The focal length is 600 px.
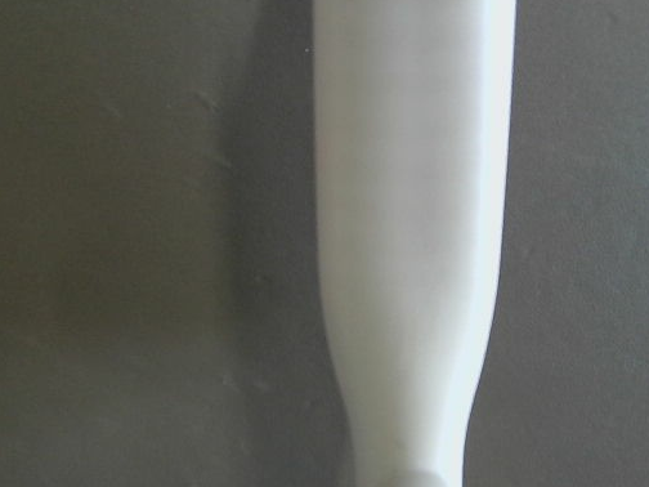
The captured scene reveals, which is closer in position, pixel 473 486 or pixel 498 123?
pixel 498 123

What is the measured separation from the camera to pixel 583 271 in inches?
7.86

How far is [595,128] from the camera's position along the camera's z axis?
19.7 centimetres

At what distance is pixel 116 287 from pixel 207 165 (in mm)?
52

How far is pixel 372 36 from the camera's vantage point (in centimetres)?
14.3

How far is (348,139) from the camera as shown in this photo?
0.478 feet

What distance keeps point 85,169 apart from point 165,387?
0.079 metres

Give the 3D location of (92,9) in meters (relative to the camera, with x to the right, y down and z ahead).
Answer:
(-0.077, -0.077, 0.200)

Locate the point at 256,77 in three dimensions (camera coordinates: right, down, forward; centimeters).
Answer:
(-2.2, -5.5, 20.0)

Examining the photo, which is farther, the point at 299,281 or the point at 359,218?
the point at 299,281

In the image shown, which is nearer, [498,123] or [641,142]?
[498,123]

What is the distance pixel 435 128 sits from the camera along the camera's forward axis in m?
0.141

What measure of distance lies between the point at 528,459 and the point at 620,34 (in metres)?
0.148

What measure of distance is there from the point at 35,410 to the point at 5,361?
0.020 metres

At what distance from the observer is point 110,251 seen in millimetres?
205

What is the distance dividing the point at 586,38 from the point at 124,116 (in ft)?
0.512

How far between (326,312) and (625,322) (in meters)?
0.114

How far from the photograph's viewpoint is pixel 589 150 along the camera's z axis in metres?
0.197

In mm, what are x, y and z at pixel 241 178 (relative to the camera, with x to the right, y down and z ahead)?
(-28, -22, 202)

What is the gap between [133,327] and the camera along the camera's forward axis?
0.207 meters

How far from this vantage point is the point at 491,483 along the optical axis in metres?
0.205
